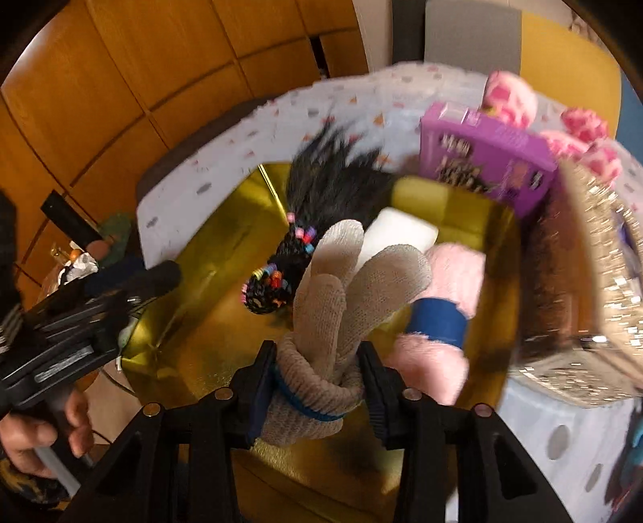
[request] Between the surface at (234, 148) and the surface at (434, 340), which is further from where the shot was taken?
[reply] The surface at (234, 148)
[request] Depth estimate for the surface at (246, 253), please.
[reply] 26.5 cm
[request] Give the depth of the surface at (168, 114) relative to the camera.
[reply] 60.0 cm
